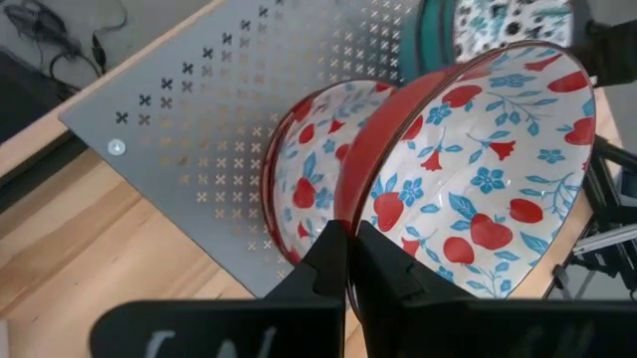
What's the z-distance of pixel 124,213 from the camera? 31.9cm
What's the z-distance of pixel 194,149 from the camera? 20.1cm
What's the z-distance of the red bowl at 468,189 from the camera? 16.1cm
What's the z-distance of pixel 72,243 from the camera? 30.1cm
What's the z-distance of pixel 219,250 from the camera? 21.3cm
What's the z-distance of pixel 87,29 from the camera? 95.5cm
